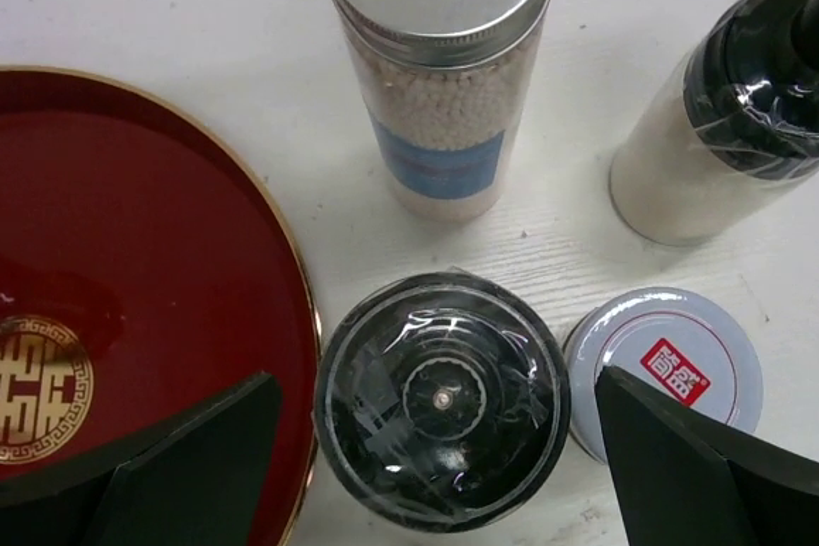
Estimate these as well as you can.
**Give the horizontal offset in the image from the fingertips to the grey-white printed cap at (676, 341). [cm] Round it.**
right by 7 cm

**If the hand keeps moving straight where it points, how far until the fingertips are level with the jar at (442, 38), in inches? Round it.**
approximately 2 in

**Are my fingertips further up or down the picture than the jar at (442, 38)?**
down

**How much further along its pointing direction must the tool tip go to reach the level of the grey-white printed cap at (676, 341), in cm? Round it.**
approximately 2 cm

